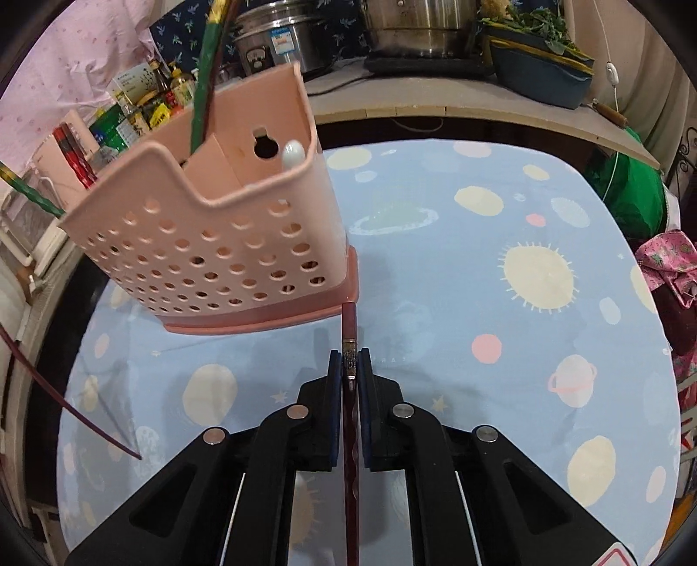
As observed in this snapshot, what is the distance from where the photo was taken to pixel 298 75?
94mm

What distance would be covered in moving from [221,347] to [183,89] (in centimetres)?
93.4

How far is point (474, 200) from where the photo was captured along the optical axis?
0.724ft

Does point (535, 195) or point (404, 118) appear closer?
point (535, 195)

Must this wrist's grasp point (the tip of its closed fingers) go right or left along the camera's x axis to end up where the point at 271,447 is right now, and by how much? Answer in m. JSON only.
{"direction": "left", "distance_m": 0.022}

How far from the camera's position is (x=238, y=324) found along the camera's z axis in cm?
18.5

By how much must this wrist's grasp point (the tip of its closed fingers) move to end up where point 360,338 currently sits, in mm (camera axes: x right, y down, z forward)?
(6, -8, 39)

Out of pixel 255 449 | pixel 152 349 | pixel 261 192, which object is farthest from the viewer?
pixel 152 349

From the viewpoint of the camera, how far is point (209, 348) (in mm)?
187

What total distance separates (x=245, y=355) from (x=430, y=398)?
0.126 metres

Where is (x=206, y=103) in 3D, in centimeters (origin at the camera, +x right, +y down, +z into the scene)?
(-7.6, -10.0, 10.2)

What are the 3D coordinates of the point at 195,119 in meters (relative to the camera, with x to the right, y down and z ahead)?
(-0.083, -0.092, 0.104)

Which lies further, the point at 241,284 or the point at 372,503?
the point at 241,284

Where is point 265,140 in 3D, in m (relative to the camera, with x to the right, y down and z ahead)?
(-0.049, -0.088, 0.134)

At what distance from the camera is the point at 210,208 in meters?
0.103

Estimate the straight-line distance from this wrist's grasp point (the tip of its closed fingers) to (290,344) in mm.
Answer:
62

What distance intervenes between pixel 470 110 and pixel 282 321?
375 mm

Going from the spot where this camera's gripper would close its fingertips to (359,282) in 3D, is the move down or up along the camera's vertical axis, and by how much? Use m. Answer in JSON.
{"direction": "up", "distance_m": 0.044}

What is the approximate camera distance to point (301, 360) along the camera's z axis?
168 mm

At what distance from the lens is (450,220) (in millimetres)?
211

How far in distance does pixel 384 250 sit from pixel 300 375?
11.1 centimetres

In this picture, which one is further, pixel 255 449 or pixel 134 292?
pixel 134 292

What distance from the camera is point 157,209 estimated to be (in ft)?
0.319

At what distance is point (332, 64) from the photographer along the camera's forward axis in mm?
546

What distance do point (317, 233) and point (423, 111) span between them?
1.036 feet

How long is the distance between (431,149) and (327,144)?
7.46 inches

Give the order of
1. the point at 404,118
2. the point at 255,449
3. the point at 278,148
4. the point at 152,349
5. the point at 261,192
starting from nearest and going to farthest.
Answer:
the point at 255,449
the point at 261,192
the point at 278,148
the point at 152,349
the point at 404,118
